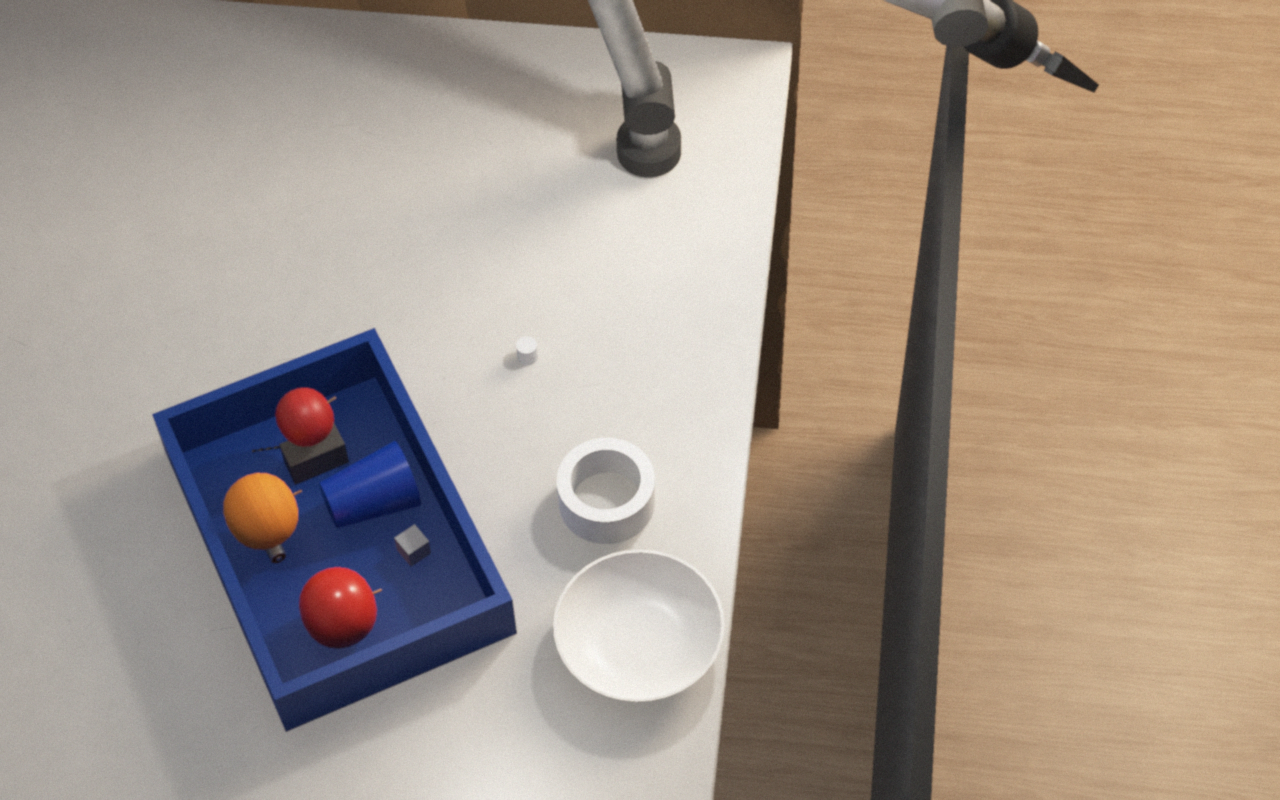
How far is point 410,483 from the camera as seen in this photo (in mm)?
2506

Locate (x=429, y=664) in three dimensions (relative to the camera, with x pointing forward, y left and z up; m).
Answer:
(2.445, 0.218, -0.274)

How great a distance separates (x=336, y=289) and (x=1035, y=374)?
138.8cm

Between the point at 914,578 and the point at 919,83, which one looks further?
the point at 919,83

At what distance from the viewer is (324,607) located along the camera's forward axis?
7.897ft

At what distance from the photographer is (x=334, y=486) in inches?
98.50

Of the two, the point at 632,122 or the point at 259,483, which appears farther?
the point at 632,122

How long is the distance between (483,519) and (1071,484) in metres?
1.334

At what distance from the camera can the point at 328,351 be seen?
101.98 inches

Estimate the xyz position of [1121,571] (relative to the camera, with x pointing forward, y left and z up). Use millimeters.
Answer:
(3516, -719, -256)

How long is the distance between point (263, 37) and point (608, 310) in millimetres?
608

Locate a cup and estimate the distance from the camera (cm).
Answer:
[371, 488], 250.0 cm

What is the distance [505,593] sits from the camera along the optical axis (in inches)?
95.26

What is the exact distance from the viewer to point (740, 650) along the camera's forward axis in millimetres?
3455

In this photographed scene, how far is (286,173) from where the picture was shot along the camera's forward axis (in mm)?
2826

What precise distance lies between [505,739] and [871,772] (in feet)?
3.474

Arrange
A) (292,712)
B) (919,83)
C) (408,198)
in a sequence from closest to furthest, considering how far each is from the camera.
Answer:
(292,712) → (408,198) → (919,83)

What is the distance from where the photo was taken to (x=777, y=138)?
111.89 inches
